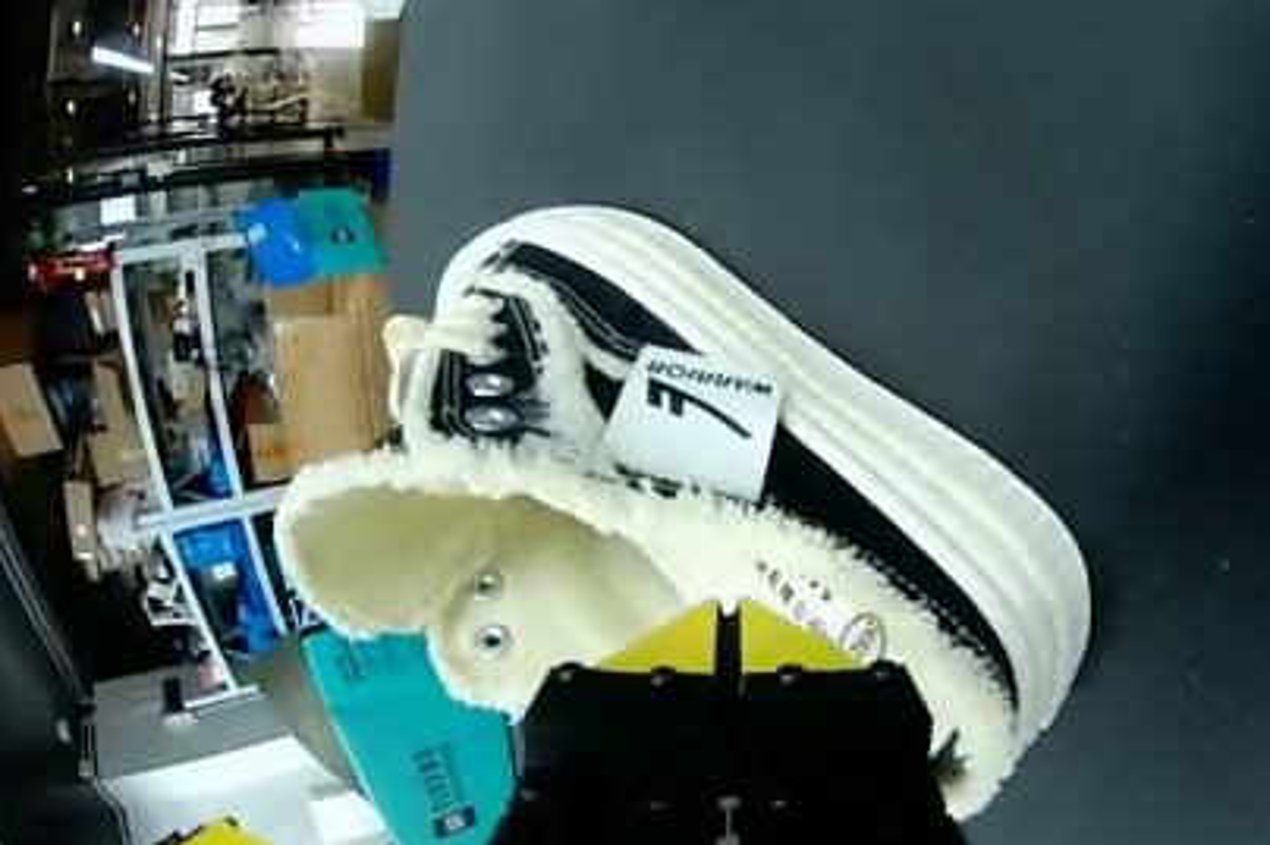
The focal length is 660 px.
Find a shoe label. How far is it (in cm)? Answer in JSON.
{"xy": [693, 422], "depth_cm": 13.8}
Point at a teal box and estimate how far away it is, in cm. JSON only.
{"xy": [435, 761], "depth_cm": 43.8}
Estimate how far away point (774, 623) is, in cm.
9.8
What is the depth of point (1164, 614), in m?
0.111
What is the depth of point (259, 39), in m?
2.767
